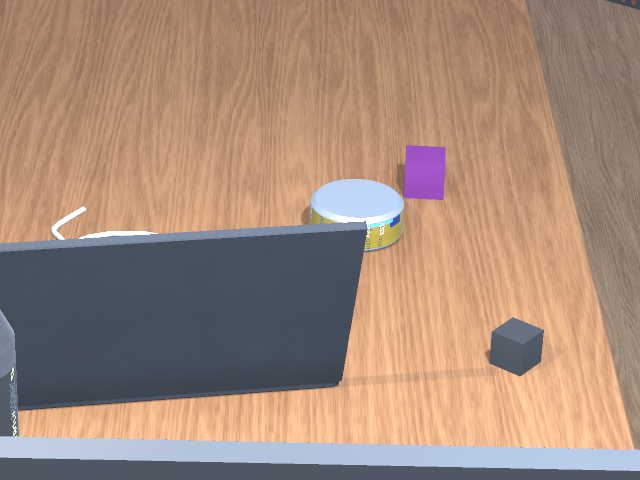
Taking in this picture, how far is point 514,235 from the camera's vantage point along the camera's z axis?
198.0cm

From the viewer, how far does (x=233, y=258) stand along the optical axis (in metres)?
1.599

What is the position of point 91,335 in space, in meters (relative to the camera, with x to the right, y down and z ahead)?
(-0.174, 0.073, 1.641)

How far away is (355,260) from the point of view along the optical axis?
1.624m

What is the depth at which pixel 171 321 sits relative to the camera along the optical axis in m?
1.644

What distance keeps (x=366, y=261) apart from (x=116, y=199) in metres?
0.255

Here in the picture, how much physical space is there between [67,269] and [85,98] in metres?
0.658

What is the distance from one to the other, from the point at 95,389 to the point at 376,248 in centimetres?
35.3

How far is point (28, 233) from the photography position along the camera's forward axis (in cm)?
195.4

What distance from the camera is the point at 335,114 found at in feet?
7.208

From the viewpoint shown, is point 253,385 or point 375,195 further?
point 375,195

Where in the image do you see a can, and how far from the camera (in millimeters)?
(361, 207), 1944 millimeters

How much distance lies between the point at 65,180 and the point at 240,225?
18.7 centimetres

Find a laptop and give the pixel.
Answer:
(180, 313)

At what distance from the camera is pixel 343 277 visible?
163.8cm

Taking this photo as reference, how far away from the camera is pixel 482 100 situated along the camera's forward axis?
88.12 inches

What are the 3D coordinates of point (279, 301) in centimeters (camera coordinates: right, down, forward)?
(-3.1, 4.7, 164.7)

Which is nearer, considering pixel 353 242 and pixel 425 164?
pixel 353 242

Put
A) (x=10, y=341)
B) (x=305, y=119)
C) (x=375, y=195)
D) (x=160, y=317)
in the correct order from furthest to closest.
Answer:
(x=305, y=119) → (x=375, y=195) → (x=160, y=317) → (x=10, y=341)
